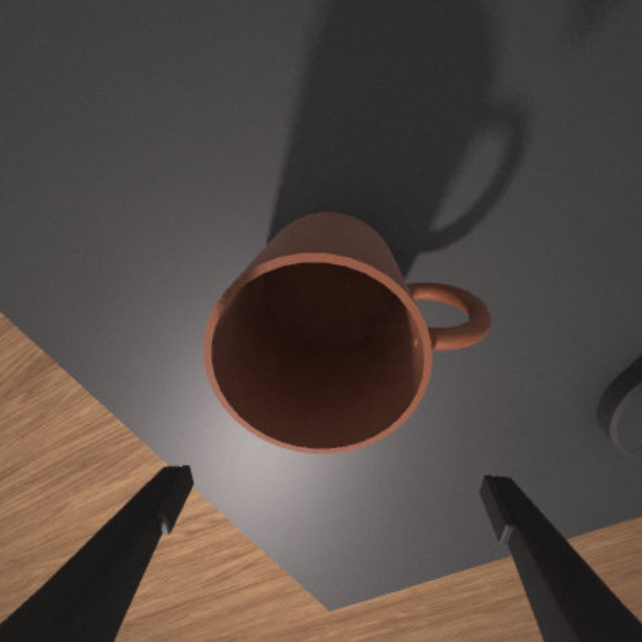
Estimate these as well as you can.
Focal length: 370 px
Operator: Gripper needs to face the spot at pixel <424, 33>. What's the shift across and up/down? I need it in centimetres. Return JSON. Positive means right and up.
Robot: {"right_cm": 4.0, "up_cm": 14.5}
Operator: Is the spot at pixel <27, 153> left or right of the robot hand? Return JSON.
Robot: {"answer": "left"}
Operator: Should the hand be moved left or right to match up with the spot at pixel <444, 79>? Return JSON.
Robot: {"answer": "right"}
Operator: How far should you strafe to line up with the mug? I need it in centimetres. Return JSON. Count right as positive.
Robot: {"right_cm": -0.9}
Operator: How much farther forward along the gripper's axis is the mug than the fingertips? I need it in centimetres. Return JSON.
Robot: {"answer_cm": 14.5}
